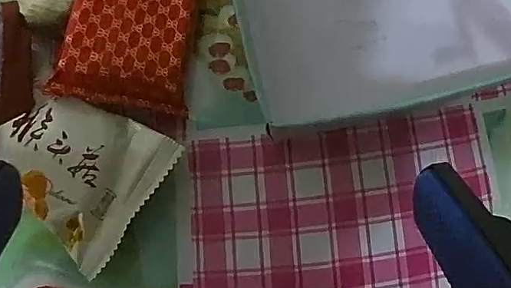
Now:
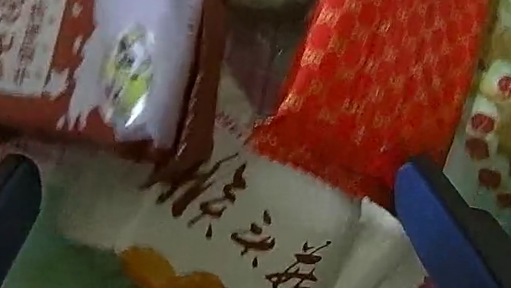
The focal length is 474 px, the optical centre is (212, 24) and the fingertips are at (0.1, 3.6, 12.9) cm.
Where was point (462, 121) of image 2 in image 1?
[199, 51]
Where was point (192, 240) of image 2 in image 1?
[27, 153]
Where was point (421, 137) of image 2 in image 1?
[150, 65]
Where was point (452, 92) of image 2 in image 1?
[172, 34]
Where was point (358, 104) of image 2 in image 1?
[99, 54]
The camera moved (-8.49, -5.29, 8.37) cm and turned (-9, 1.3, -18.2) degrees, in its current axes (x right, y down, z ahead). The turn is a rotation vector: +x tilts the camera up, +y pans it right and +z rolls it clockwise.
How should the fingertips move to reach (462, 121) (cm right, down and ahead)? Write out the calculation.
Match in image 1: (199, 51)
Lens distortion: too large to triangulate
Depth by eye ≈ 12.9 cm
Right of the camera ≈ 7.7 cm
Down from the camera ≈ 3.0 cm
Offset = (right, down, depth) - fingertips = (7.7, 3.0, 12.9) - (0.1, 3.6, 12.9) = (7.6, -0.6, 0.0) cm
Would closing now pinch that exact spot? no
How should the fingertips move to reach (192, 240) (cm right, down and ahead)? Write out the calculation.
Match in image 1: (27, 153)
Lens distortion: significant, but it mostly cancels in the depth
Without the rotation = (27, 153) rotated by (9, -1.3, 18.2) degrees = (-1, 13)
Disparity in y = 13 - 240 = -227 px
Pixels from centre = 13 - 24 = -11 px
Depth = (focal length · move down - pixels from centre · move ahead) / disparity = (474 · (-5.29) - (-11) · 8.37) / (-227) = (-2507.46 - (-92.07)) / (-227) = -2415.39 / (-227) = 10.6 cm
Right of the camera ≈ -0.5 cm
Down from the camera ≈ 5.3 cm
Offset = (right, down, depth) - fingertips = (-0.5, 5.3, 10.6) - (0.1, 3.6, 12.9) = (-0.6, 1.7, -2.3) cm
Would closing now pinch that exact spot? maybe
